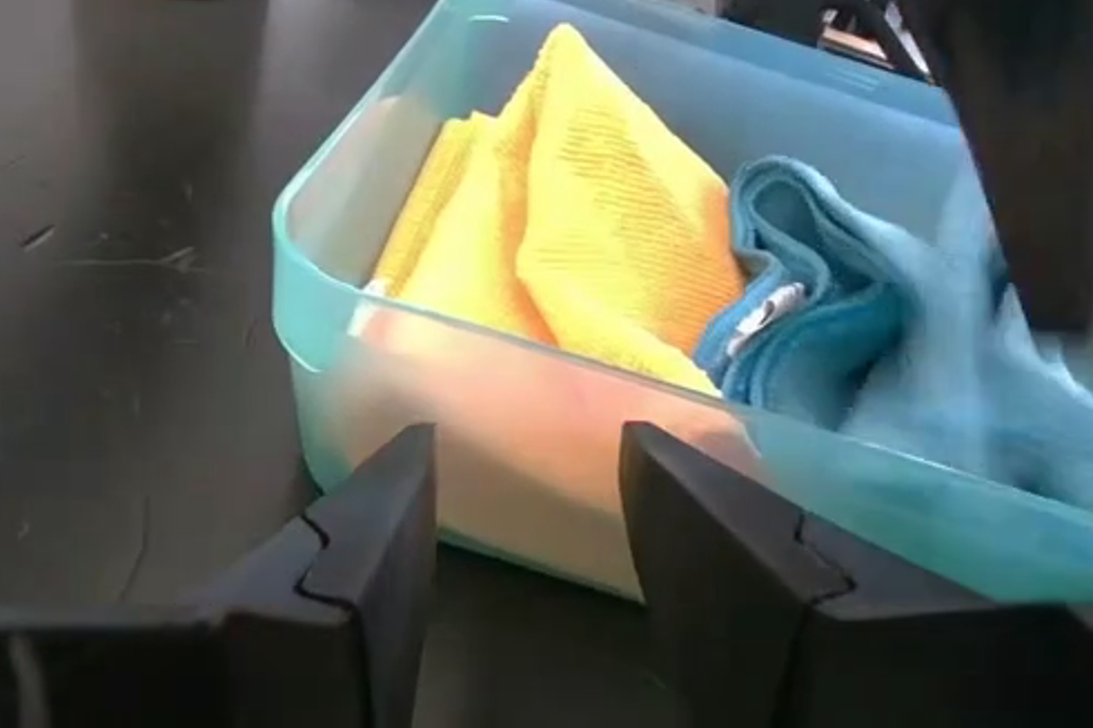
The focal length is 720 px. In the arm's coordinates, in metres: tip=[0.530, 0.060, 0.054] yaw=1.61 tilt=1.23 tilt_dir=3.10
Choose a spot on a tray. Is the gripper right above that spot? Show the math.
Tray: pixel (484, 461)
Spot straight below the gripper: (455, 629)
Offset right in the image ≈ -0.003 m
Offset up in the image ≈ 0.013 m
Image right, in the arm's axes = (cos(yaw), sin(yaw)) = (cos(1.61), sin(1.61)) = (-0.039, 0.999)
Image up, in the arm's axes = (-sin(yaw), cos(yaw)) = (-0.999, -0.039)
Move = offset right · image right + offset up · image up = -0.003 · (-0.039, 0.999) + 0.013 · (-0.999, -0.039) = (-0.013, -0.004) m
New position = tip + move = (0.530, 0.060) + (-0.013, -0.004) = (0.517, 0.056) m
Distance to move = √((-0.013)² + (-0.004)²) = 0.014 m
Lined up (within 0.02 m)? 0.014 < 0.02, so yes
